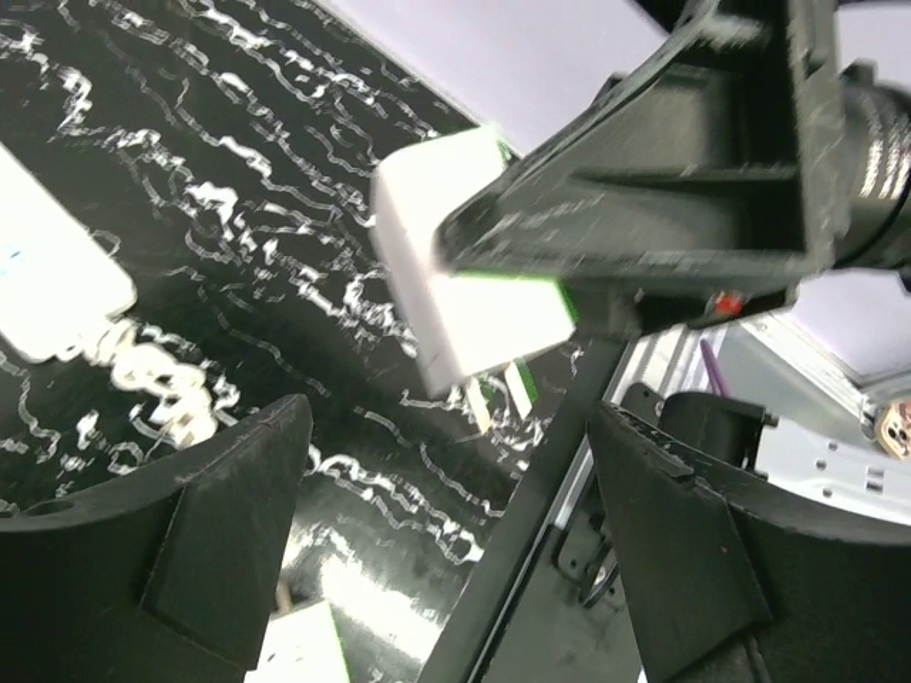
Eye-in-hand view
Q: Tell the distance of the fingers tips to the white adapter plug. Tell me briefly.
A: 0.032 metres.
